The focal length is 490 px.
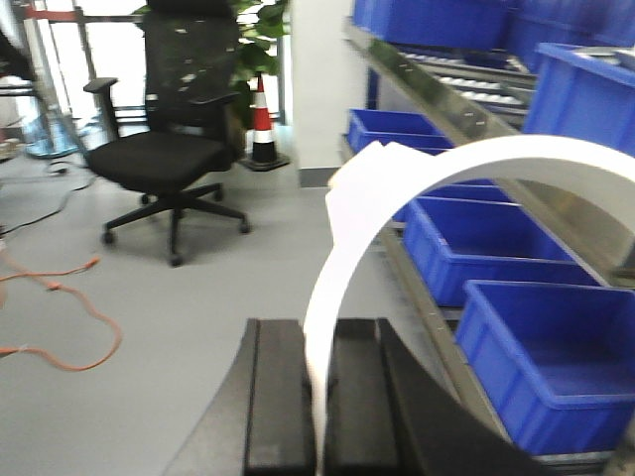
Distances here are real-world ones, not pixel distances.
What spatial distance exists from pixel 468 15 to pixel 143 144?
141.5 cm

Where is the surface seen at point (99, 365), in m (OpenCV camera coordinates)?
(-0.693, 0.461, 1.577)

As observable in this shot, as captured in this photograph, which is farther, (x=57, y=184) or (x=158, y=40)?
(x=57, y=184)

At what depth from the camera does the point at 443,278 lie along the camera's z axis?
1079mm

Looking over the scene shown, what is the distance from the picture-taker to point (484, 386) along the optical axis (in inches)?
38.96

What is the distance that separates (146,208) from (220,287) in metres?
0.619

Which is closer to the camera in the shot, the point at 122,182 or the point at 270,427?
the point at 270,427

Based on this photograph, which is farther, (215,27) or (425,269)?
(215,27)

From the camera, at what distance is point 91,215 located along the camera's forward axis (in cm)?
242.0

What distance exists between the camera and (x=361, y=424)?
7.9 cm

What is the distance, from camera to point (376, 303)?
1.856 metres

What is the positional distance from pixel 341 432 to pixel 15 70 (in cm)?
250.6

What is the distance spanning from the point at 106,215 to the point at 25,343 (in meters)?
0.883

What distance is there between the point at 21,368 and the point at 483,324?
1421 millimetres

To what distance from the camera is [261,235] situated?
7.466 ft

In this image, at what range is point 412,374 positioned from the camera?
0.300 feet

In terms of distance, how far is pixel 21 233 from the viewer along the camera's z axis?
2274mm

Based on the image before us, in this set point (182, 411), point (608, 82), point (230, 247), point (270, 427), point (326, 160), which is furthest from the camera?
point (326, 160)

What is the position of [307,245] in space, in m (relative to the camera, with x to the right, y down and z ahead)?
(-0.045, 0.109, 2.203)

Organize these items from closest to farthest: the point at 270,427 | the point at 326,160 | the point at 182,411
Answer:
the point at 270,427
the point at 182,411
the point at 326,160

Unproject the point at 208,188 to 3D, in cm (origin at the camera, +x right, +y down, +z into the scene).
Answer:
(-54.8, -16.5, 248.7)

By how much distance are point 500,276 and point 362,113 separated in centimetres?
141.9

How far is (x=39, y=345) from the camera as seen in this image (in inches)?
64.90
